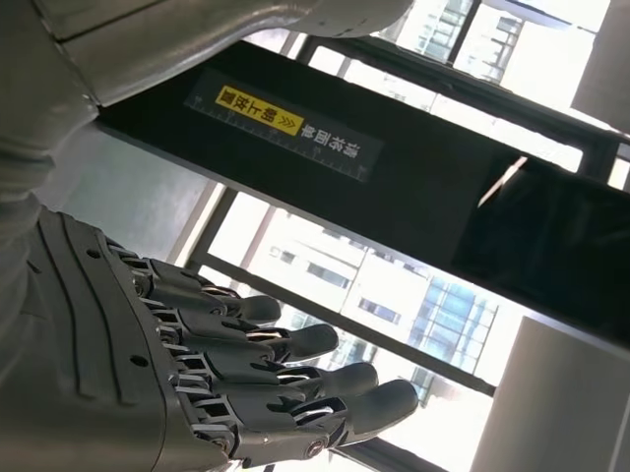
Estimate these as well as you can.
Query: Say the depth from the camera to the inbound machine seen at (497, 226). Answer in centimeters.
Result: 36.5 cm.
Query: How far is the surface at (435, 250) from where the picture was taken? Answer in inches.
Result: 14.4 in.
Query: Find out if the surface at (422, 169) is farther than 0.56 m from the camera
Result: No.
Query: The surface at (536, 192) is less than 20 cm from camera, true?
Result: No.
